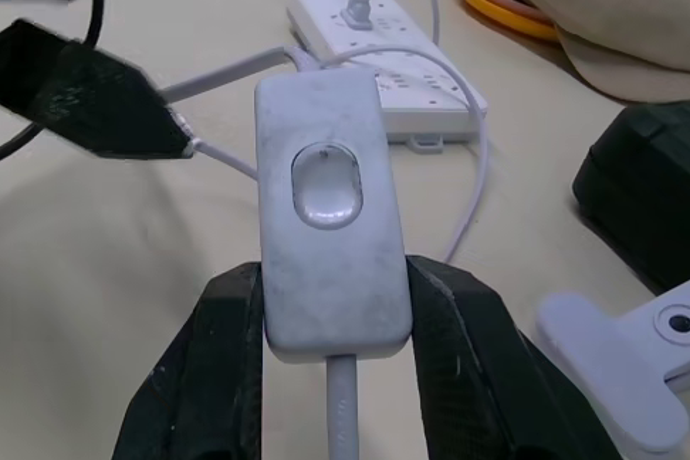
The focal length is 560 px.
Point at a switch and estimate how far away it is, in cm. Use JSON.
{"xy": [330, 222], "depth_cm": 9.4}
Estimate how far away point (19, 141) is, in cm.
27.3
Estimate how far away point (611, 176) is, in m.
0.303
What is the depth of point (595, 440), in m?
0.059
